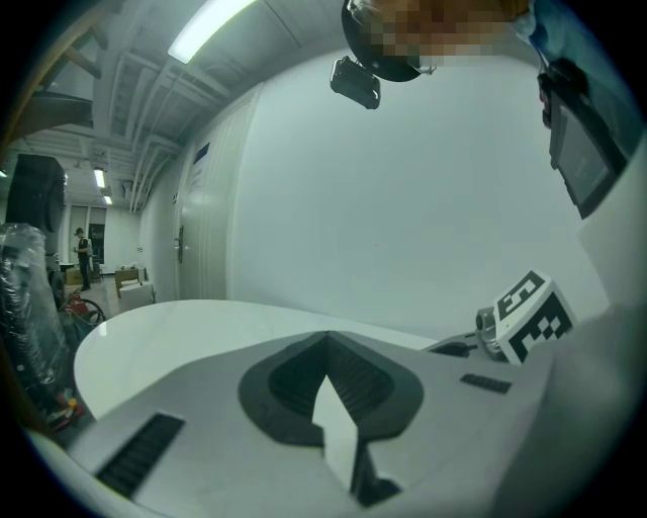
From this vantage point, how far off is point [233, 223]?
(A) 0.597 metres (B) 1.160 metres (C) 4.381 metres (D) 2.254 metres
(A) 0.597 metres
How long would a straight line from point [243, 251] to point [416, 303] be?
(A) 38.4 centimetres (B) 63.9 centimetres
(B) 63.9 centimetres
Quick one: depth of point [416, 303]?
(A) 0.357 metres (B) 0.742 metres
(A) 0.357 metres
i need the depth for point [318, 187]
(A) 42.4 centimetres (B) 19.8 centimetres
(A) 42.4 centimetres
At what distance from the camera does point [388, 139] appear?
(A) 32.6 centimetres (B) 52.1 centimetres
(A) 32.6 centimetres
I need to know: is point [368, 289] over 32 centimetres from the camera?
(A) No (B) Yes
(B) Yes
